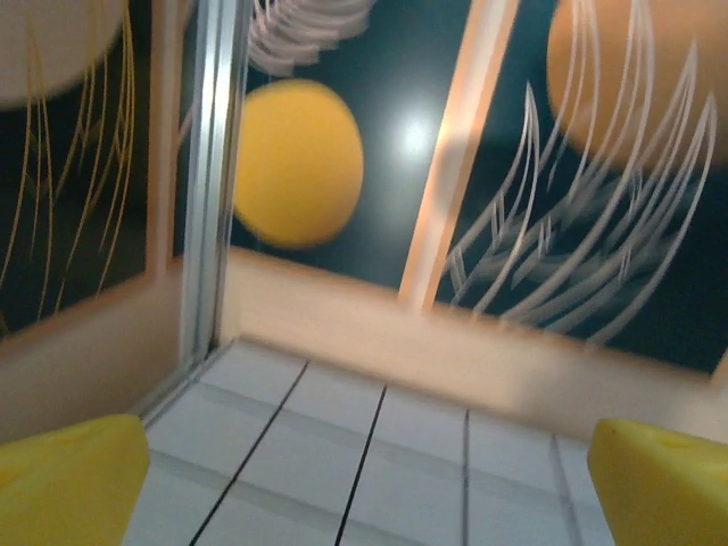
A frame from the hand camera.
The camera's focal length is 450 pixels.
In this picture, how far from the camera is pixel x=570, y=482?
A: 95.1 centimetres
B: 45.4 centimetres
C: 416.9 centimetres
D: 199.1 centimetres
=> B
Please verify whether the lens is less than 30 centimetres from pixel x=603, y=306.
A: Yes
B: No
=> B
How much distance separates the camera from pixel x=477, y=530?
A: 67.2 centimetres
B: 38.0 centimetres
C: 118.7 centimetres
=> B
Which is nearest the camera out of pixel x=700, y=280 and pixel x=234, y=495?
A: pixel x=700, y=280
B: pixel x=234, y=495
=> B
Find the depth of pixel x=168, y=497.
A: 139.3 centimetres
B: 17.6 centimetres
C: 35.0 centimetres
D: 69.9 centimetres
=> C
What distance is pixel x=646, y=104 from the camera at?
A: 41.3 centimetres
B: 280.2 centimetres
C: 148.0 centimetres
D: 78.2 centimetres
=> A
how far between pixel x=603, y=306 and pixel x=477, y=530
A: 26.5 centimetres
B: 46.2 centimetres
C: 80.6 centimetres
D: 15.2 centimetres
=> A
